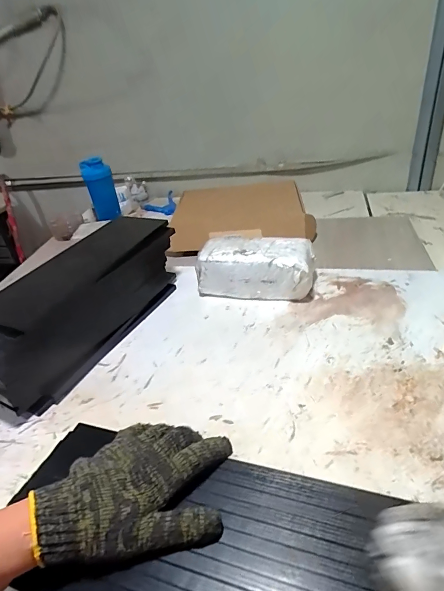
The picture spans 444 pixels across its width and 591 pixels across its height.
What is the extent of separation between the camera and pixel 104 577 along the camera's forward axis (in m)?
0.286

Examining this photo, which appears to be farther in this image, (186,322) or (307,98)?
(307,98)

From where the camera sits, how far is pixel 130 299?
2.498ft

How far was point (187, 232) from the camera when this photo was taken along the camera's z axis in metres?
0.977

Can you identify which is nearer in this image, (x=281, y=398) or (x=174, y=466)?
(x=174, y=466)

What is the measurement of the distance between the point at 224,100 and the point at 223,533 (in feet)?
3.387

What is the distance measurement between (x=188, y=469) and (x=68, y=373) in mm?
394

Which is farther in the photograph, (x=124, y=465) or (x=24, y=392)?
(x=24, y=392)

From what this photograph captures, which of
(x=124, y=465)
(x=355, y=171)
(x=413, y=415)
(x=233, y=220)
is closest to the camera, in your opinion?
(x=124, y=465)

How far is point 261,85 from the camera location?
3.194 feet

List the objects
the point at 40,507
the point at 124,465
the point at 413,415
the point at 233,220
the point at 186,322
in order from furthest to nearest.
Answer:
the point at 233,220 → the point at 186,322 → the point at 413,415 → the point at 124,465 → the point at 40,507

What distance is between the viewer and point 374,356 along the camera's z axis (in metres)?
0.646

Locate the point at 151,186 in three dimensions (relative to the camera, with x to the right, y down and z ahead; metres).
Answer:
(-0.281, -0.438, 1.492)

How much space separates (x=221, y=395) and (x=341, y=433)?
0.192m

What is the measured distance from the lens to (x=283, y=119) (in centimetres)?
110.8

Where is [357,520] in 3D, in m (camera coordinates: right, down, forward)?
(0.110, 0.182, 0.301)

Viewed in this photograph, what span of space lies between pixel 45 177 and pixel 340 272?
140.1 cm

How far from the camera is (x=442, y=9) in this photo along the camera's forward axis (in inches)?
37.91

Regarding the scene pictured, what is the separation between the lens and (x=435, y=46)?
101.9 cm

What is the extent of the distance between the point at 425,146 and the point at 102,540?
1.308 m

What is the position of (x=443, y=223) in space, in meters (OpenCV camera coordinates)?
(0.610, -0.197, 1.029)

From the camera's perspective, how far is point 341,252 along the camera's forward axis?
992 mm

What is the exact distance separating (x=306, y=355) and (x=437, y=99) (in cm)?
92.6
